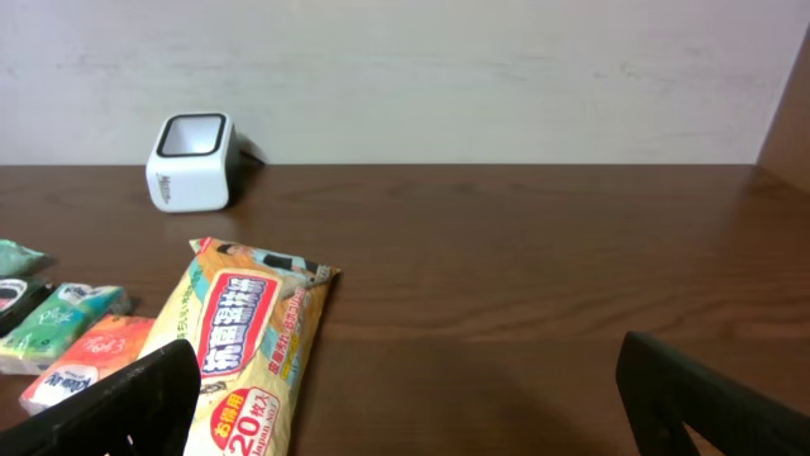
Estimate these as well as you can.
Q: Could you estimate how far the large yellow wipes pack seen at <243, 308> is from the fingertips of the gripper in millimeters? Number only.
A: 208
Q: how much distance between gripper fingers and the orange packet seen at <105, 348>
In millimeters, please. Number only.
A: 272
Q: How far do the arm's fingertips sit from the white barcode scanner in millimeters? Number only.
A: 450
